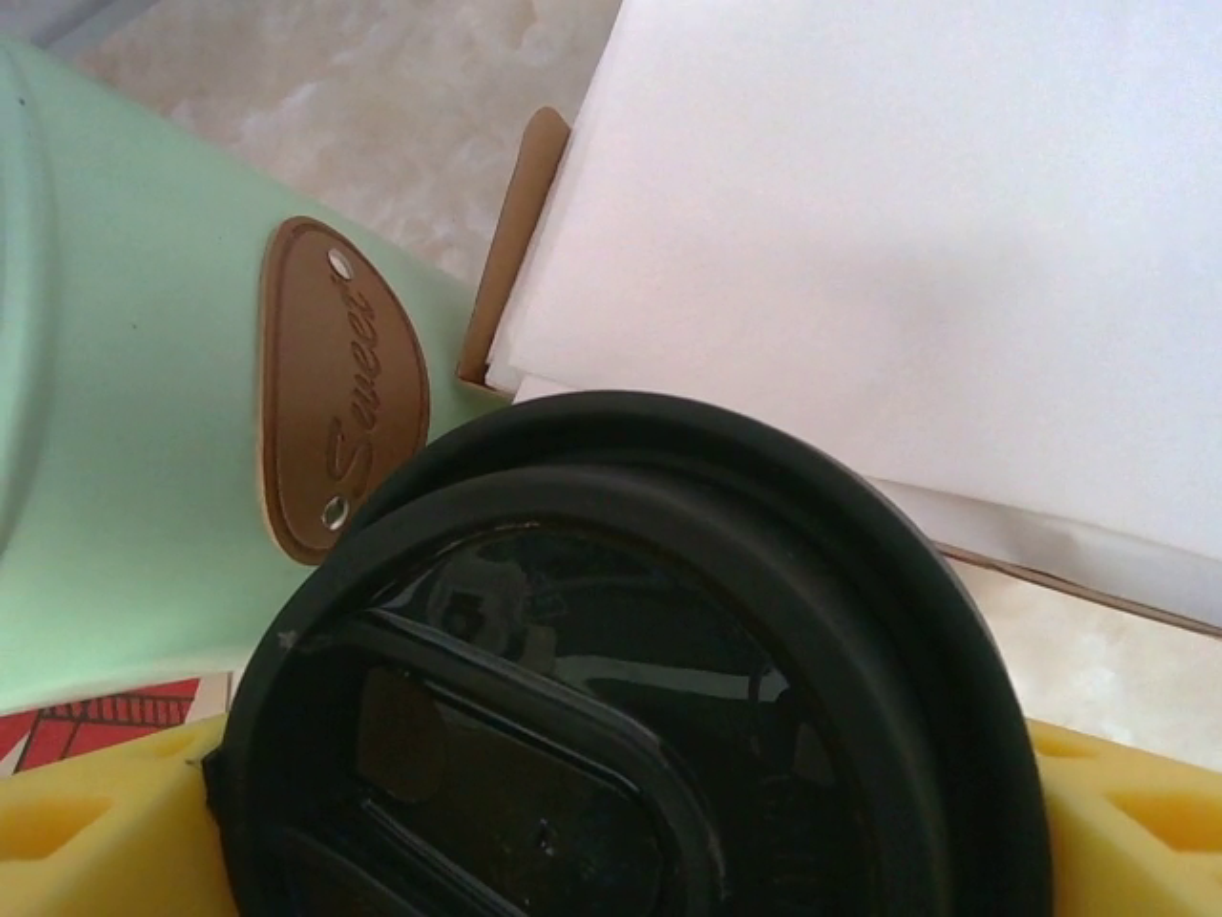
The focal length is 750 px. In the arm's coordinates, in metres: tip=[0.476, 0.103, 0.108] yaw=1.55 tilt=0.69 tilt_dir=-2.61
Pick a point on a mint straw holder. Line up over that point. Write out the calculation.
Mint straw holder: at (134, 384)
Going straight down, the gripper lands at: (616, 750)
Error right in the picture ~ -0.050 m
Error up in the picture ~ 0.044 m
Picture right, in the arm's axes = (cos(yaw), sin(yaw)) = (cos(1.55), sin(1.55)) = (0.021, 1.000)
Picture up, in the arm's axes = (-sin(yaw), cos(yaw)) = (-1.000, 0.021)
Move = error right * picture right + error up * picture up = -0.050 * (0.021, 1.000) + 0.044 * (-1.000, 0.021) = (-0.045, -0.049) m
New position = tip + move = (0.476, 0.103) + (-0.045, -0.049) = (0.431, 0.054) m
Length of the move = sqrt((-0.045)**2 + (-0.049)**2) = 0.067 m
Lined up already (within 0.02 m)? 0.067 >= 0.02, so no
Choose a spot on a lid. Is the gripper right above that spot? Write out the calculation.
Lid: at (631, 650)
Going straight down, the gripper lands at: (616, 750)
Error right in the picture ~ 0.013 m
Error up in the picture ~ 0.015 m
Picture right, in the arm's axes = (cos(yaw), sin(yaw)) = (cos(1.55), sin(1.55)) = (0.021, 1.000)
Picture up, in the arm's axes = (-sin(yaw), cos(yaw)) = (-1.000, 0.021)
Move = error right * picture right + error up * picture up = 0.013 * (0.021, 1.000) + 0.015 * (-1.000, 0.021) = (-0.015, 0.013) m
New position = tip + move = (0.476, 0.103) + (-0.015, 0.013) = (0.461, 0.116) m
Length of the move = sqrt((-0.015)**2 + 0.013**2) = 0.01985 m
Lined up (within 0.02 m)? 0.01985 < 0.02, so yes
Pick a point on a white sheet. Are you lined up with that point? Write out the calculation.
White sheet: at (917, 249)
Going straight down, the gripper lands at: (616, 750)
Error right in the picture ~ 0.038 m
Error up in the picture ~ 0.079 m
Picture right, in the arm's axes = (cos(yaw), sin(yaw)) = (cos(1.55), sin(1.55)) = (0.021, 1.000)
Picture up, in the arm's axes = (-sin(yaw), cos(yaw)) = (-1.000, 0.021)
Move = error right * picture right + error up * picture up = 0.038 * (0.021, 1.000) + 0.079 * (-1.000, 0.021) = (-0.078, 0.040) m
New position = tip + move = (0.476, 0.103) + (-0.078, 0.040) = (0.398, 0.143) m
Length of the move = sqrt((-0.078)**2 + 0.040**2) = 0.088 m
Lined up (within 0.02 m)? 0.088 >= 0.02, so no
